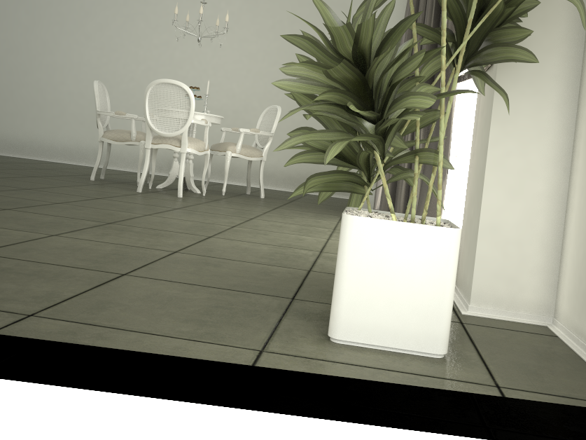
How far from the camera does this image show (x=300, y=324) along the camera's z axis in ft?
6.20

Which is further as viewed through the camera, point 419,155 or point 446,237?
point 419,155

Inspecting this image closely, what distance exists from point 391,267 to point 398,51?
23.7 inches

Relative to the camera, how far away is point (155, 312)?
6.05 feet

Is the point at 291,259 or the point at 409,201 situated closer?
the point at 409,201

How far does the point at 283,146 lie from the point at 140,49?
7.90m

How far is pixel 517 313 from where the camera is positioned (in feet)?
7.48

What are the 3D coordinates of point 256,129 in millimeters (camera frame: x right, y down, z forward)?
(-395, -971, 6645)

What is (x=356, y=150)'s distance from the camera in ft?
6.51

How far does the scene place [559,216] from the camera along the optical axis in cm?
223

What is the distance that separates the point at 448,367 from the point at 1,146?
913 centimetres

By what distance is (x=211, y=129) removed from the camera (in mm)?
8874

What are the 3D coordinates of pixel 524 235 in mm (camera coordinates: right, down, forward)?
(845, 58, 2256)

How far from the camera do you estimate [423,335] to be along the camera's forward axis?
1.71 meters

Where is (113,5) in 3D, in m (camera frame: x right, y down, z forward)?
(-2.66, -3.15, 8.90)

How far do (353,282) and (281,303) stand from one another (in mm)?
476

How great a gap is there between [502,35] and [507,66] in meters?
0.29

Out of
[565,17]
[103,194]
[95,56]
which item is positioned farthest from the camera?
[95,56]

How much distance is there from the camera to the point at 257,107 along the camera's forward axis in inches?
345

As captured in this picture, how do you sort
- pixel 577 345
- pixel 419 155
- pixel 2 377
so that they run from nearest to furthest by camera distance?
pixel 2 377 < pixel 419 155 < pixel 577 345

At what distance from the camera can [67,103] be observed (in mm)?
9116

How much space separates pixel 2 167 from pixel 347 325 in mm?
6110

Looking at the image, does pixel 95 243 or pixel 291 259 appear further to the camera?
pixel 291 259
